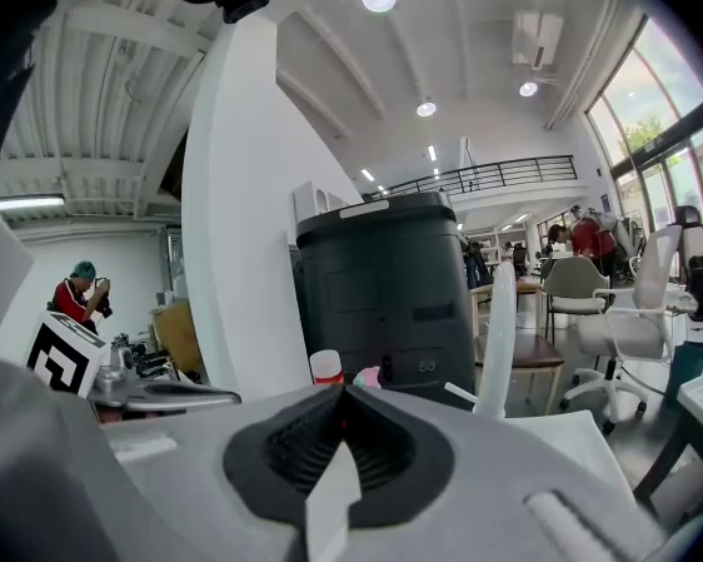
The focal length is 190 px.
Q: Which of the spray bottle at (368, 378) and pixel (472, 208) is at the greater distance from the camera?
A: Pixel (472, 208) is more distant.
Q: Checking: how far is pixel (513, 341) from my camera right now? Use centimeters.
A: Maybe 9.1 cm.
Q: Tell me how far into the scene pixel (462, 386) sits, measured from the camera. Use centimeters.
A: I'd estimate 50.0 cm.
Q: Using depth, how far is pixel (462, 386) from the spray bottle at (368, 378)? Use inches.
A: The distance is about 16.0 in.
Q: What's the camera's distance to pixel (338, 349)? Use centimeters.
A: Roughly 57.5 cm from the viewpoint.
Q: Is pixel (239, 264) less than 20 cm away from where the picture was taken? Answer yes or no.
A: No
